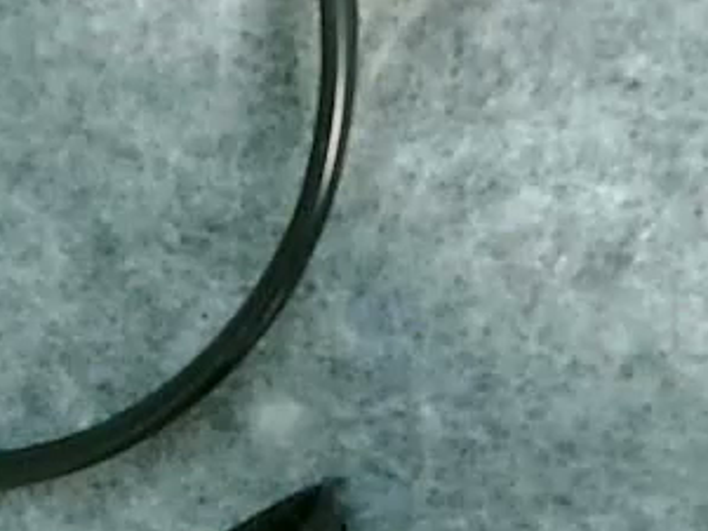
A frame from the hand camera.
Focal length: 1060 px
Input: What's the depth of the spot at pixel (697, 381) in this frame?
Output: 4.9 inches
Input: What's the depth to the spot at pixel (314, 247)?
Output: 4.8 inches
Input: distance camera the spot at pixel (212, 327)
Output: 5.2 inches
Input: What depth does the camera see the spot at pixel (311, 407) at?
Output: 5.2 inches
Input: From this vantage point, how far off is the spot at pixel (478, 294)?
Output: 5.0 inches
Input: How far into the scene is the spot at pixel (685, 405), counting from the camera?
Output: 5.0 inches
